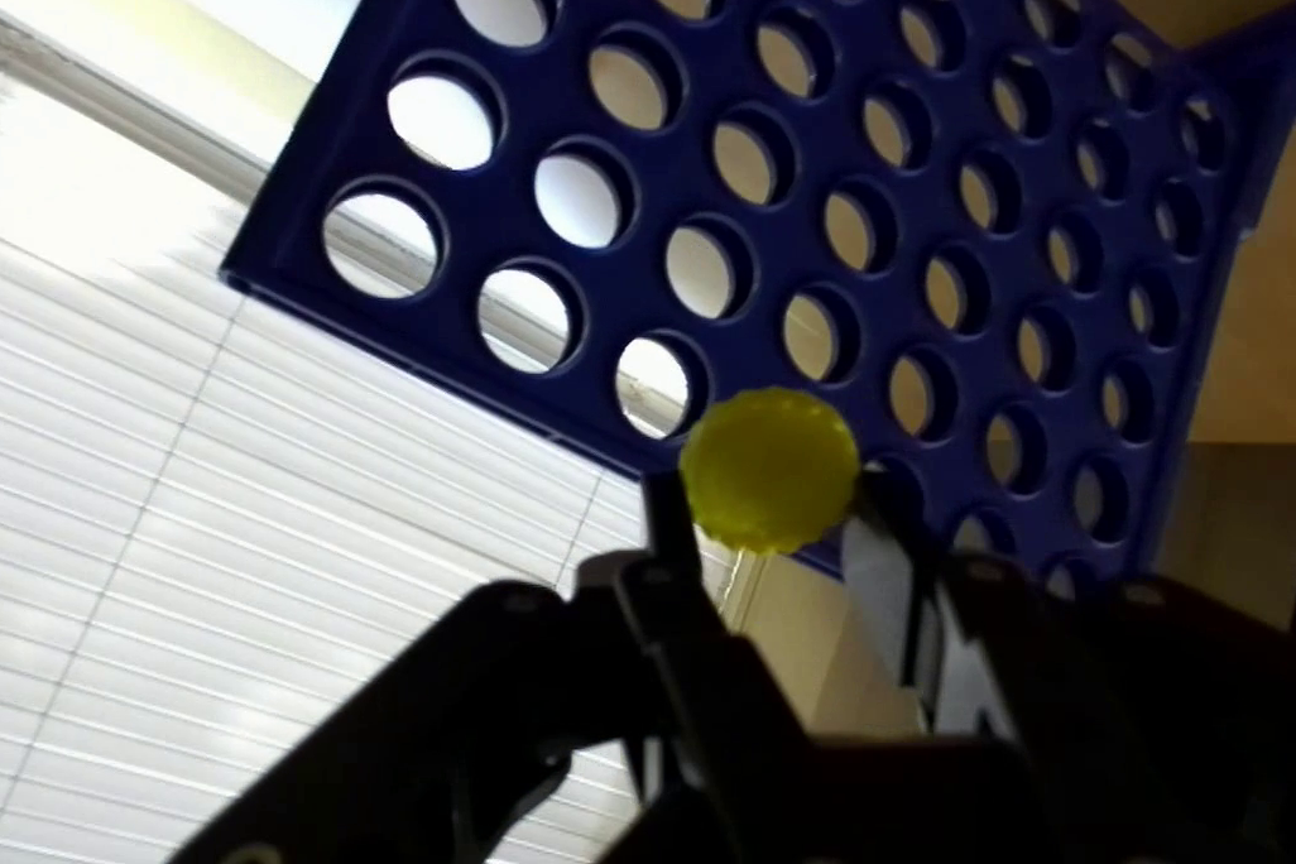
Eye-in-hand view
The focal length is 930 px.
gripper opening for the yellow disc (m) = 0.030
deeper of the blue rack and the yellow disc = blue rack
